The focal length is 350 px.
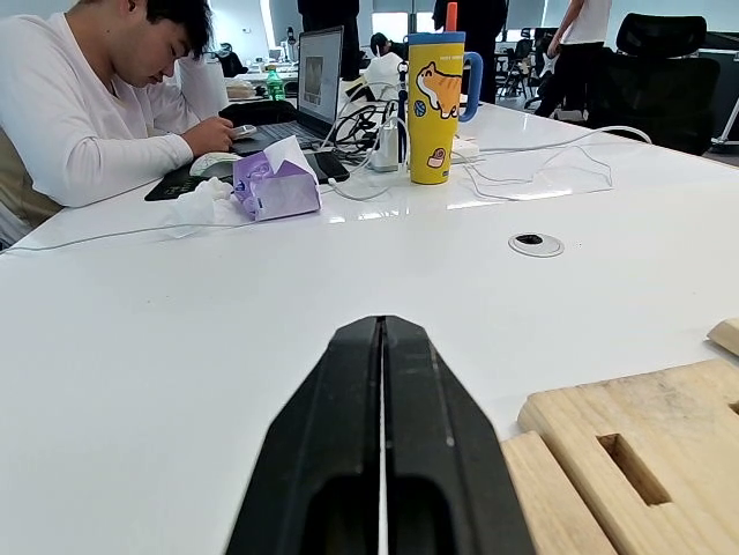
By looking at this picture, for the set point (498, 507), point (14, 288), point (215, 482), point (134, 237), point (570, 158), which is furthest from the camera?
point (570, 158)

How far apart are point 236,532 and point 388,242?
0.392 m

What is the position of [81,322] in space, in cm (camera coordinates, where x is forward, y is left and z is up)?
(31.2, 26.4, -1.7)

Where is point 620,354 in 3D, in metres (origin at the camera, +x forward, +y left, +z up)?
(0.255, -0.177, -0.038)

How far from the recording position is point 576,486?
0.163 meters

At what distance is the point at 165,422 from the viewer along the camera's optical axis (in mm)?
222

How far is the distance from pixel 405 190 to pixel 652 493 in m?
0.509

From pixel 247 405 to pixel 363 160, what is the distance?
24.28 inches

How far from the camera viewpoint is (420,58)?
0.508 metres

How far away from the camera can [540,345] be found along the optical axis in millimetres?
266

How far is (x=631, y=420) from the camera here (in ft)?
0.602

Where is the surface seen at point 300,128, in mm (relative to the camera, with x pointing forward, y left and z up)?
(1008, 220, 500)

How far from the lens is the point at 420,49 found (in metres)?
0.502

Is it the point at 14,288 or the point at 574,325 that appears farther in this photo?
the point at 14,288

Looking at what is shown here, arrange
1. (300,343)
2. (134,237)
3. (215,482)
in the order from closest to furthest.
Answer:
(215,482) → (300,343) → (134,237)

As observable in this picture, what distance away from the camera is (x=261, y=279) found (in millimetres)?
364

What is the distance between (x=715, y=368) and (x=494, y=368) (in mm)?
127

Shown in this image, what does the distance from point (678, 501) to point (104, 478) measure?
0.285 meters

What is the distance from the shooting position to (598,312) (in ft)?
0.968

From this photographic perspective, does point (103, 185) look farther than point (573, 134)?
No

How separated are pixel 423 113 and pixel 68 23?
743 millimetres

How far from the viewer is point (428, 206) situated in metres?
0.516
